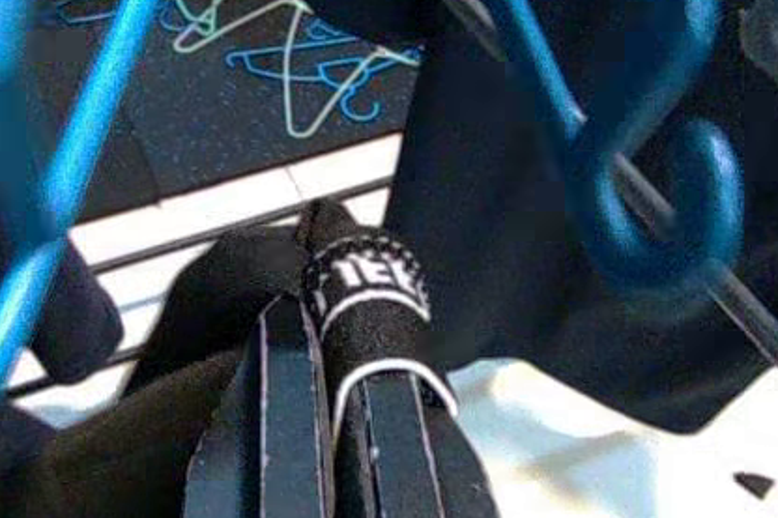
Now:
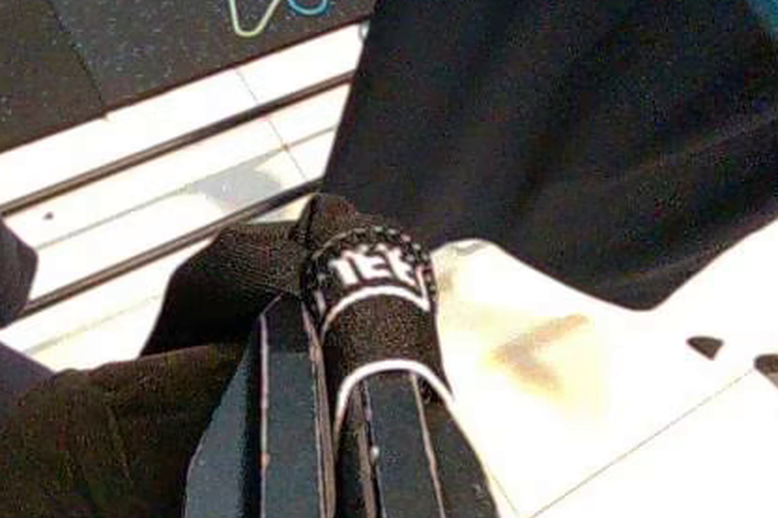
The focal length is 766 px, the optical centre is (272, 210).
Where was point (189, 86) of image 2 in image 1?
[240, 181]
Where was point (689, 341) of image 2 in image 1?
[735, 476]
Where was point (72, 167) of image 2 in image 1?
[122, 249]
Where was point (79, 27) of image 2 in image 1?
[144, 120]
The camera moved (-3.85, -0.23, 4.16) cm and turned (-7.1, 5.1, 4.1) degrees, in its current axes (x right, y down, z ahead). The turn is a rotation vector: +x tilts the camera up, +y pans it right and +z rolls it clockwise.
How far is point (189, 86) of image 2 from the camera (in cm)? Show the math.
Match in image 1: (240, 181)
Lens distortion: small
Corrected for the turn = (240, 181) rotated by (7.1, -5.1, -4.1) degrees = (165, 89)
Disparity in x = 165 - 189 = -24 px
Pixels from centre = 165 - 272 = -107 px
Depth = (focal length * move right - pixels from centre * move ahead) / disparity = (766 * (-3.85) - (-107) * 4.16) / (-24) = (-2949.1 - (-445.12)) / (-24) = -2503.98 / (-24) = 104.3 cm
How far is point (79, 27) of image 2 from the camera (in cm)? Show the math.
Match in image 1: (144, 120)
Lens distortion: small
Corrected for the turn = (144, 120) rotated by (7.1, -5.1, -4.1) degrees = (59, 31)
Disparity in x = 59 - 79 = -20 px
Pixels from centre = 59 - 272 = -213 px
Depth = (focal length * move right - pixels from centre * move ahead) / disparity = (766 * (-3.85) - (-213) * 4.16) / (-20) = (-2949.1 - (-886.08)) / (-20) = -2063.02 / (-20) = 103.2 cm
